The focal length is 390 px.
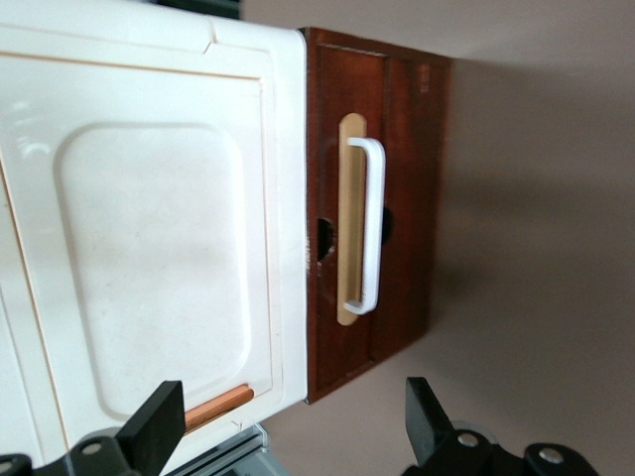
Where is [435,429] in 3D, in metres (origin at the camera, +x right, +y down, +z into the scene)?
(0.033, 0.054, 0.111)

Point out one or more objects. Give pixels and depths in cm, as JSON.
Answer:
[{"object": "white loop handle", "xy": [369, 226], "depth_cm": 34.4}, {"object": "copper-coloured bar", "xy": [219, 407], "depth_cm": 32.5}]

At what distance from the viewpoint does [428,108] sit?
0.395 meters

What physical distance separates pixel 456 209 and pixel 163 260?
1.059 feet

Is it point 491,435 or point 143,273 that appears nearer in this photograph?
point 143,273

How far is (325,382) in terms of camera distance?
41.5 cm

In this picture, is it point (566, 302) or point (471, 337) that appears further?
point (471, 337)

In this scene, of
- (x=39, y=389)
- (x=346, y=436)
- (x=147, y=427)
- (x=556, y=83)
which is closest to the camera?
(x=147, y=427)

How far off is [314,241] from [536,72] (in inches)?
10.08

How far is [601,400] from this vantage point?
365 mm

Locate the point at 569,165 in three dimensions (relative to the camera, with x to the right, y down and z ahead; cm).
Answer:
(22.5, -7.1, 34.6)

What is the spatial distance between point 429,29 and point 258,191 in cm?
28.6

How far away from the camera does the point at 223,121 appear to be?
26.5cm

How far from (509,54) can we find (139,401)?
0.441 meters

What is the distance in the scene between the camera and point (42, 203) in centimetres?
21.3

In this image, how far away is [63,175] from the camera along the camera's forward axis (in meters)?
0.216

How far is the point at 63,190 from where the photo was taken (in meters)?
0.218

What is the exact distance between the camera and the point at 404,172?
15.67 inches
